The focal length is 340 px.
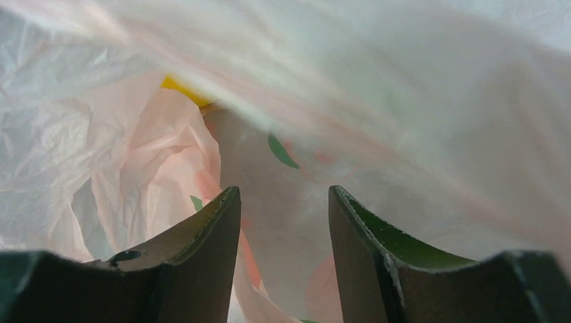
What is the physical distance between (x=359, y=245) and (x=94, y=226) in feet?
0.749

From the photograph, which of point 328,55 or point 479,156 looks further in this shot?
point 328,55

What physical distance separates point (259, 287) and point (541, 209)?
7.80 inches

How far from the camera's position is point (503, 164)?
224mm

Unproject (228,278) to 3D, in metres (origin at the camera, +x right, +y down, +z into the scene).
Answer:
(-0.019, 0.039, 0.113)

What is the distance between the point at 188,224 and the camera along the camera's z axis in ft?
0.323

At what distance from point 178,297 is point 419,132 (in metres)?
0.206

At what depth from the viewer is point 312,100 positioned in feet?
0.789

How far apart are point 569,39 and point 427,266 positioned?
270 mm

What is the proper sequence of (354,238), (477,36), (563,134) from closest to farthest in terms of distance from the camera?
1. (354,238)
2. (563,134)
3. (477,36)

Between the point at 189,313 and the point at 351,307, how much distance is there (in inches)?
1.89

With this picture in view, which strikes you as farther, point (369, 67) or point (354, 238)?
point (369, 67)

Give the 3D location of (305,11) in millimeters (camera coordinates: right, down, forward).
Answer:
(16, -117, 257)

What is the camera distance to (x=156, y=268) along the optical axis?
0.057 metres

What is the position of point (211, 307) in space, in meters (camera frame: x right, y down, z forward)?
(-0.020, 0.040, 0.092)

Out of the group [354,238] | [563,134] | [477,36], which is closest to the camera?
[354,238]

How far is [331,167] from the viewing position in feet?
0.781

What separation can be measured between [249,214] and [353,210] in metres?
0.147

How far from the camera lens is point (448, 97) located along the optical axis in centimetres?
23.0

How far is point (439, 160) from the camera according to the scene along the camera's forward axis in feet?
0.739

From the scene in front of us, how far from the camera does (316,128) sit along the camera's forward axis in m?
0.237

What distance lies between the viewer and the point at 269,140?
0.246 metres
